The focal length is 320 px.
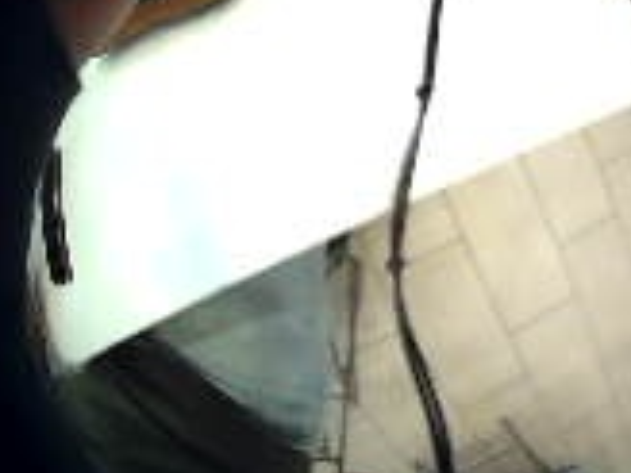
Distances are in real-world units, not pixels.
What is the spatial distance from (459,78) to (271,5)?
0.175 meters

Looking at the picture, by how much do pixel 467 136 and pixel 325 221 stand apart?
120 mm

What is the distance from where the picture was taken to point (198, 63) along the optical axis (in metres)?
0.248

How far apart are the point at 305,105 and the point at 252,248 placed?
0.112m

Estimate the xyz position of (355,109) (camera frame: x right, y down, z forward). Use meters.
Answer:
(0.025, -0.089, 0.212)

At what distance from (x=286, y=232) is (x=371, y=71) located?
13.2cm

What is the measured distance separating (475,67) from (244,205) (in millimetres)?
206

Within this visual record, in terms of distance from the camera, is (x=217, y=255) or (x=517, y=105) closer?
(x=517, y=105)

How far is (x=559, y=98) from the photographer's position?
17.3 centimetres

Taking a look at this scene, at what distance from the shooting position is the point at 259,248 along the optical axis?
243 millimetres

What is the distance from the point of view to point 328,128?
219 mm

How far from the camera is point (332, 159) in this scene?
0.219 metres

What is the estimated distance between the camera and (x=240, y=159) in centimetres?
24.0

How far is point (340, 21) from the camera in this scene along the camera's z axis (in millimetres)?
210

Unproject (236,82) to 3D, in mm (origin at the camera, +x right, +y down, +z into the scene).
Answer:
(-72, -114, 237)

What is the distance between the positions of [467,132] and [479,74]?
0.159 feet

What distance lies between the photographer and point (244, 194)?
0.794 feet

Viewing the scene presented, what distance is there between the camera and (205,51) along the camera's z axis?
245 millimetres

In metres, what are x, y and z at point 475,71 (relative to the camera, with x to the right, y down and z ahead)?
(0.114, -0.125, 0.192)
